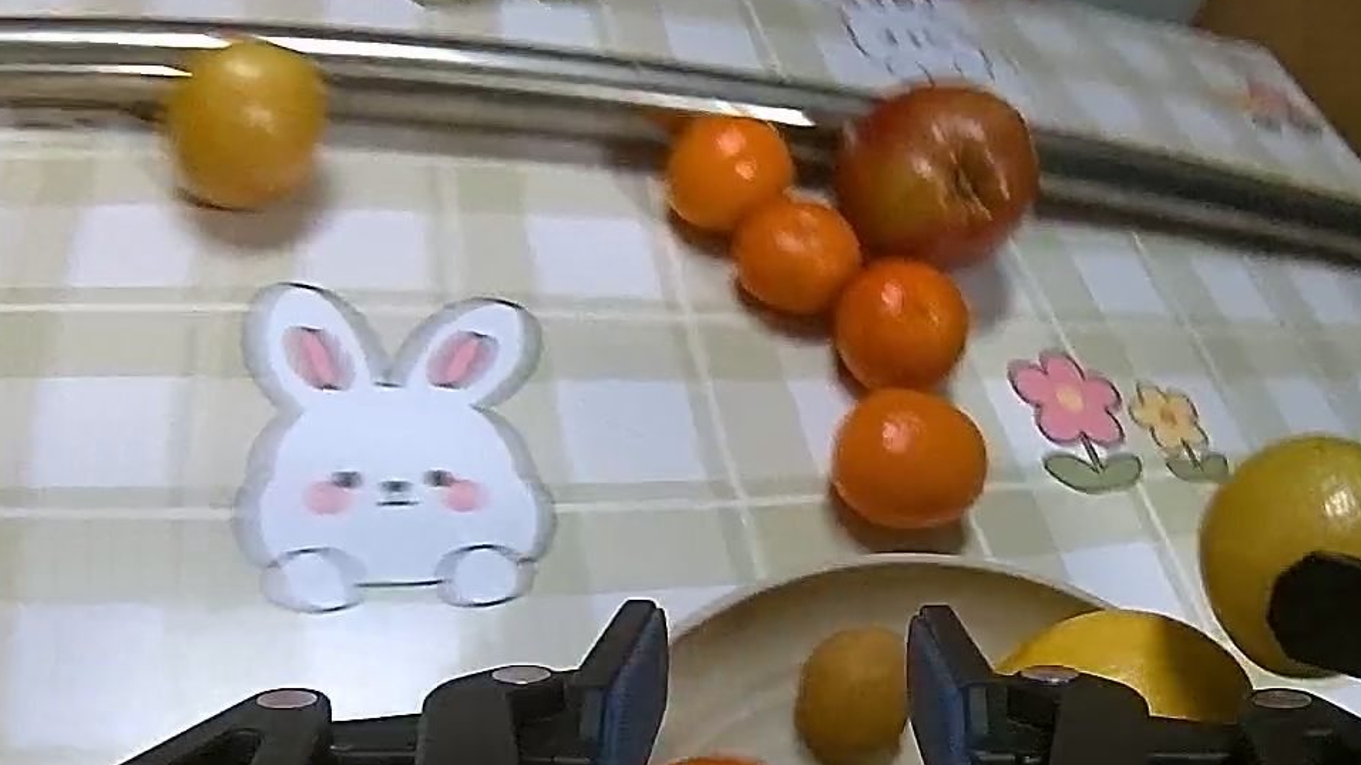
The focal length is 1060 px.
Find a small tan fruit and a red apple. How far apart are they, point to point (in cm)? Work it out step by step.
Small tan fruit: pixel (853, 695), depth ~ 20.7 cm
Red apple: pixel (938, 175), depth ~ 30.0 cm
Gap across the image ~ 12.6 cm
Depth gap = 30.0 - 20.7 = 9.3 cm
Distance = sqrt(gap across the image**2 + depth gap**2) = sqrt(12.6**2 + 9.3**2) = 15.7 cm
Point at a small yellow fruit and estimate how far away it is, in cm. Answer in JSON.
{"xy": [248, 126], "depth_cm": 24.2}
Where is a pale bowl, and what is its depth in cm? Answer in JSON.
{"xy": [760, 603], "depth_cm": 21.3}
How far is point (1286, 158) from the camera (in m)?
0.523
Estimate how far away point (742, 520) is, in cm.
25.8
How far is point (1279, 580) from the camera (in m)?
0.161
